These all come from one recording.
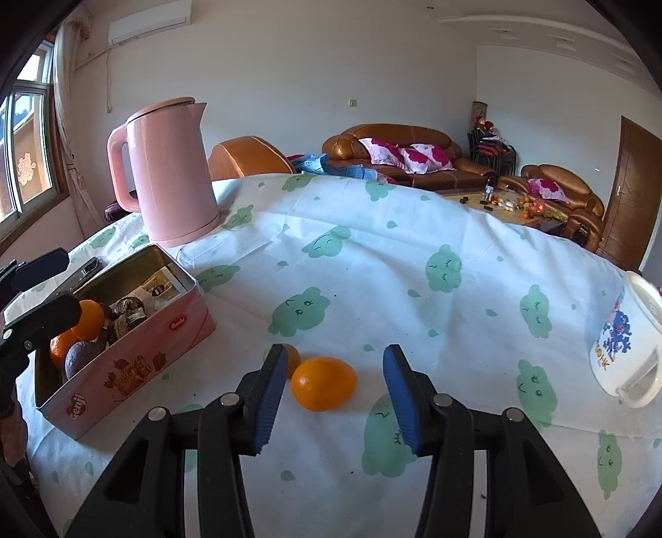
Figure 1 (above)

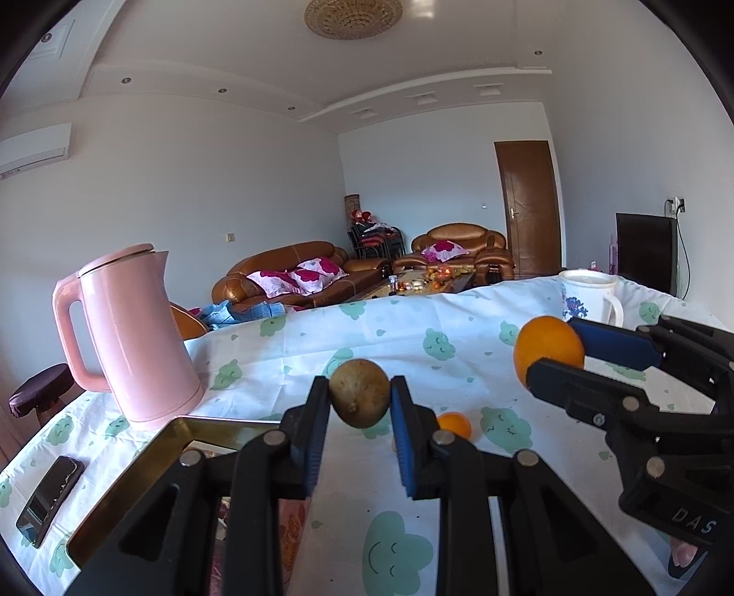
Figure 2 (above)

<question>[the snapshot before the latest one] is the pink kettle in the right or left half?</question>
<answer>Left.</answer>
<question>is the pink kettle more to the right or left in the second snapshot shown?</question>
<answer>Left.</answer>
